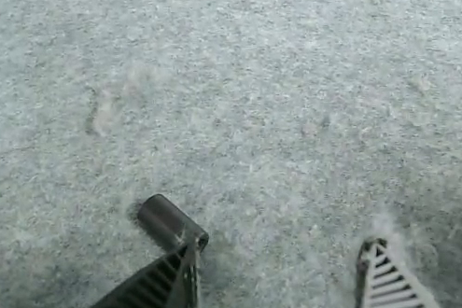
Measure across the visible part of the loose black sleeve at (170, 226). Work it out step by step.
Actual span ~ 1.9 cm
Edge pixels: (157, 242), (183, 213)
Apparent span = sqrt((183 - 157)**2 + (242 - 213)**2) = 39 px
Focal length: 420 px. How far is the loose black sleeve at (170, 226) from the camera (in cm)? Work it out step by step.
Distance = focal length * actual span / apparent span = 420 * 1.9 / 39 = 20.5 cm
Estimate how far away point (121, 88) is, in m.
0.28
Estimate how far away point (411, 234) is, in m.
0.21
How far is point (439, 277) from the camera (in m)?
0.20
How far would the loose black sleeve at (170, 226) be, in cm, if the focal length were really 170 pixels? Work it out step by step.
Distance = focal length * actual span / apparent span = 170 * 1.9 / 39 = 8.3 cm
